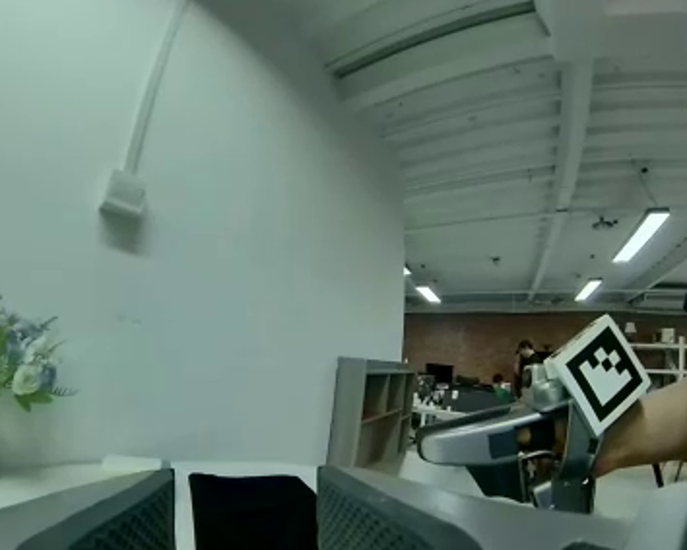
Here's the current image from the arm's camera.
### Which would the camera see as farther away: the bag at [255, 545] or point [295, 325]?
Point [295, 325].

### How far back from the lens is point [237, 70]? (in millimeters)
949 millimeters.

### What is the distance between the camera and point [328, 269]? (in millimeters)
1321 millimeters.

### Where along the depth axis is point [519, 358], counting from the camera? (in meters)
5.248 meters.

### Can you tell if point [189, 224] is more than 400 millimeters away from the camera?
Yes.

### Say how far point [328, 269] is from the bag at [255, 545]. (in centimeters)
110.6 centimeters.

